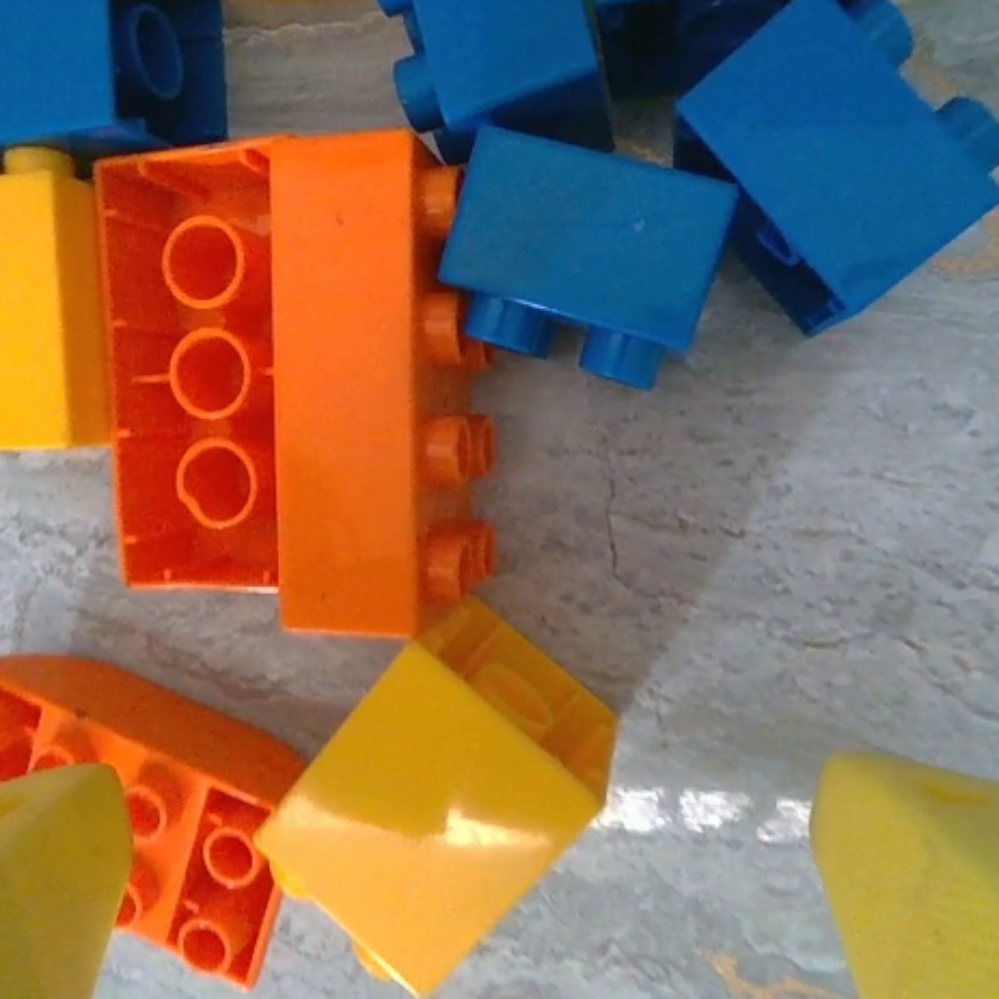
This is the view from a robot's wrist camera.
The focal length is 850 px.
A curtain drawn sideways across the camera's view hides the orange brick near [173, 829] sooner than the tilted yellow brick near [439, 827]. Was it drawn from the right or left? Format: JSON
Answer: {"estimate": "left"}
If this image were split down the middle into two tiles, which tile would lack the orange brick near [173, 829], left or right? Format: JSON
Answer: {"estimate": "right"}
